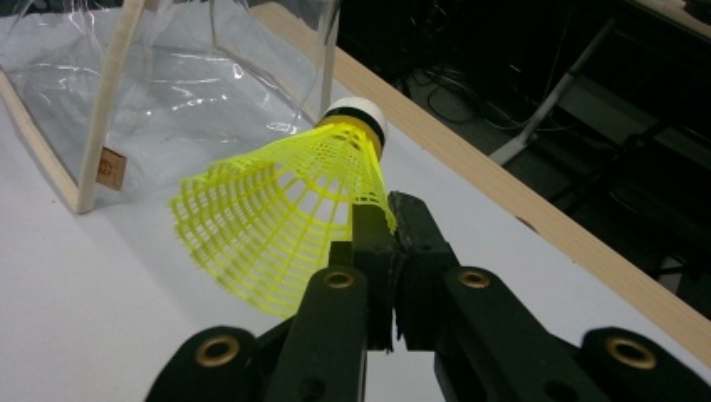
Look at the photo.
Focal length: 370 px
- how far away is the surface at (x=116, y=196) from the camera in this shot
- Looks like 29.4 cm.
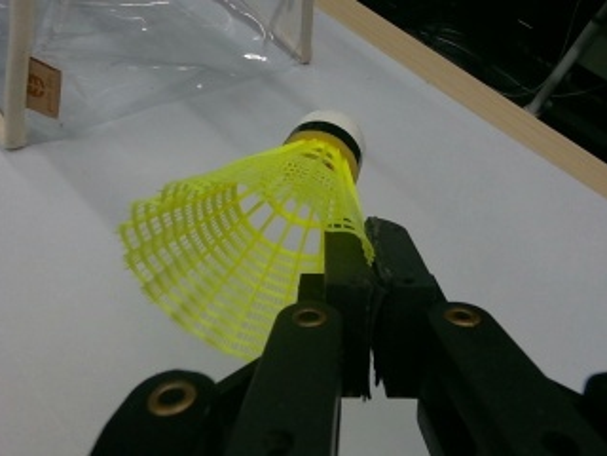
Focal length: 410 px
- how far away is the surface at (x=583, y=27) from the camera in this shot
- Looks like 140.6 cm.
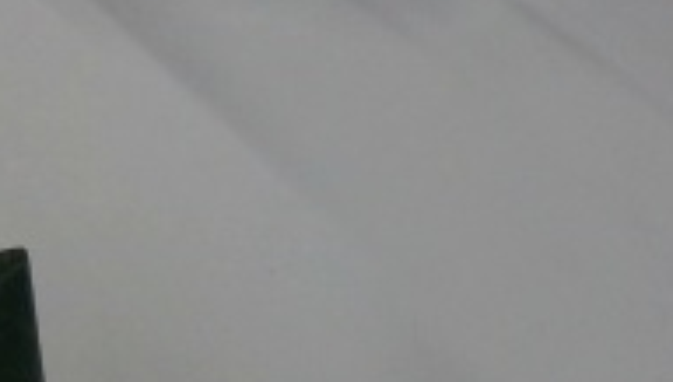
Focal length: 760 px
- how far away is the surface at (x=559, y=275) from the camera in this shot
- Looks like 24.8 cm.
